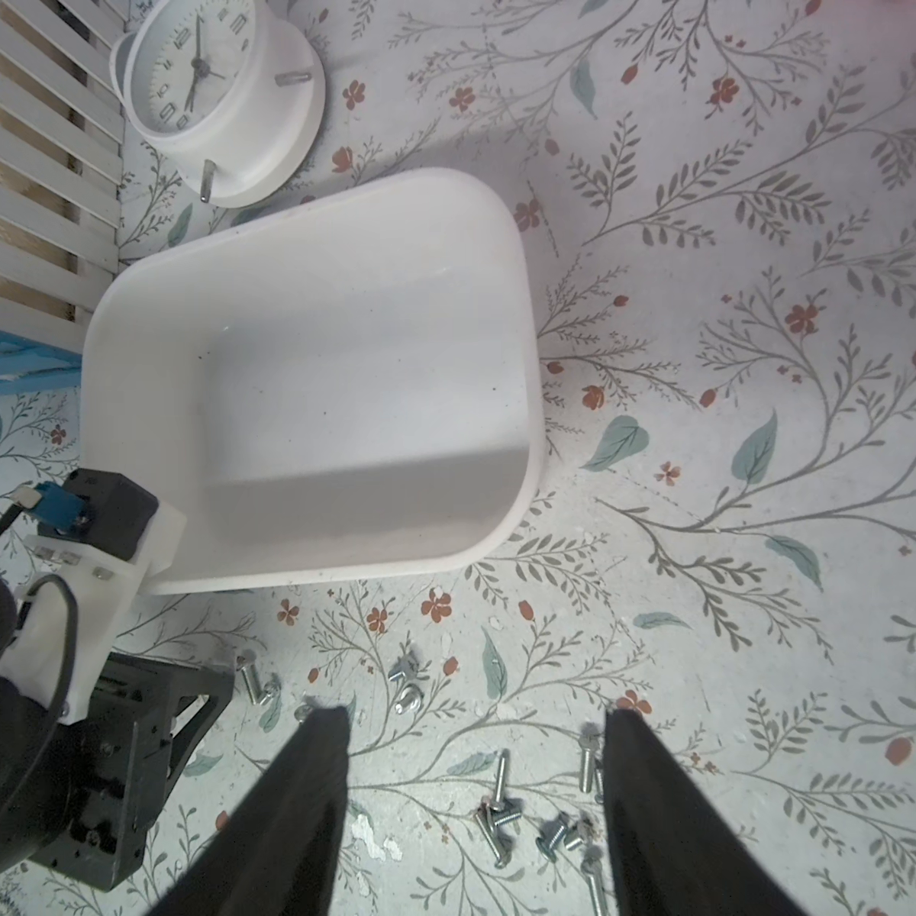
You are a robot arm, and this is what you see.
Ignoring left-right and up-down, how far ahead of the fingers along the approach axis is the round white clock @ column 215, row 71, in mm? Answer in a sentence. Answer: The forward offset of the round white clock @ column 215, row 71 from the gripper's fingertips along the tool axis is 292 mm.
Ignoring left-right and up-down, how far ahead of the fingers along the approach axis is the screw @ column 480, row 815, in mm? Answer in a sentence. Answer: The forward offset of the screw @ column 480, row 815 from the gripper's fingertips along the tool axis is 89 mm.
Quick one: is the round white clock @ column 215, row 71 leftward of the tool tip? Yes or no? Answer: Yes
